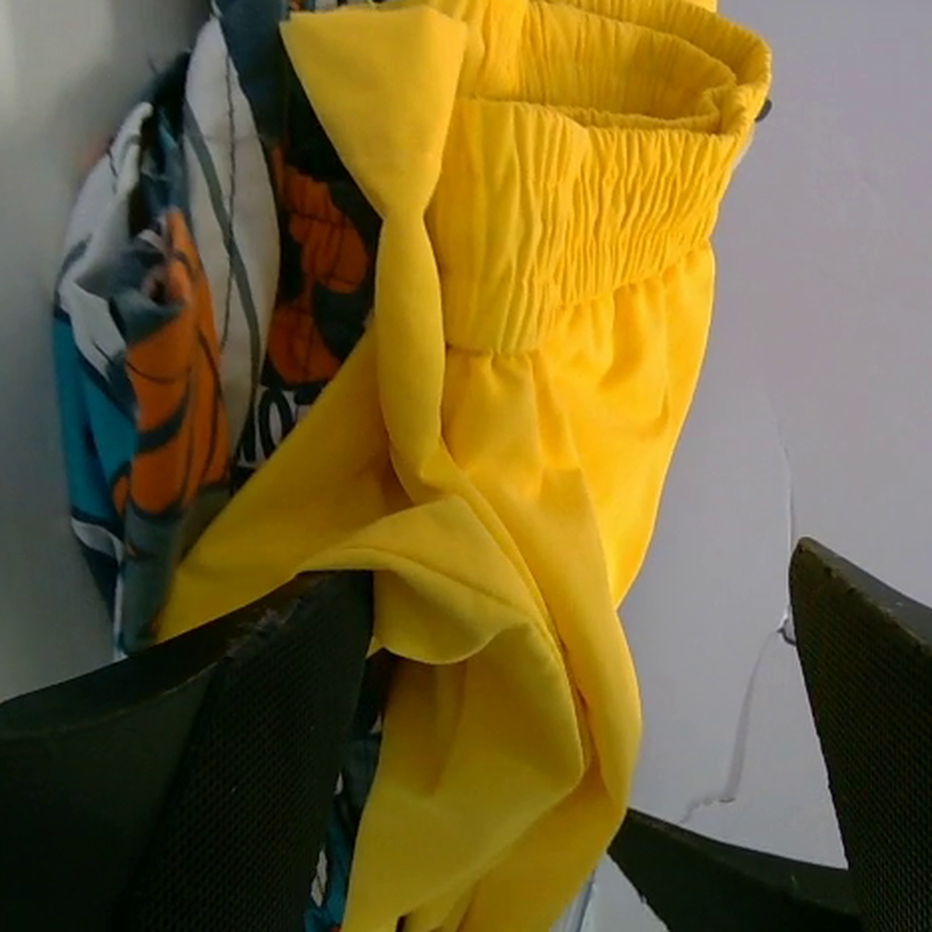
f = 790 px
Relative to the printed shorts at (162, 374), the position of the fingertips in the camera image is lower.
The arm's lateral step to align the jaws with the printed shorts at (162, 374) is 2.0 inches left.
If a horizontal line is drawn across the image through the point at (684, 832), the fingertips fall above it.
